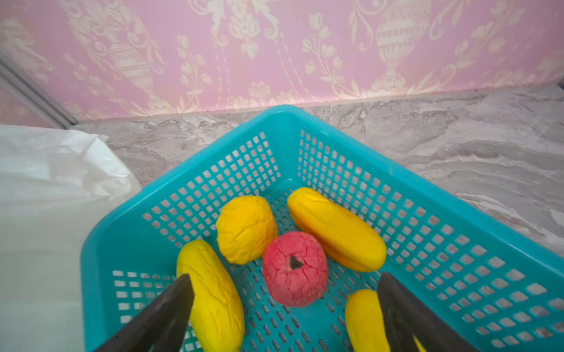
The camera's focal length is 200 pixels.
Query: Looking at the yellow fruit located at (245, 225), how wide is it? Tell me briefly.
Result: 7.0 cm wide.
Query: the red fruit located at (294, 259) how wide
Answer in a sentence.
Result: My estimate is 6.7 cm.
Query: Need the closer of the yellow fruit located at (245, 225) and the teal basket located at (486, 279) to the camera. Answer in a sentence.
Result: Pretty sure it's the teal basket.
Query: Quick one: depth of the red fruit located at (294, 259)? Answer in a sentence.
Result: Its depth is about 19.8 cm.
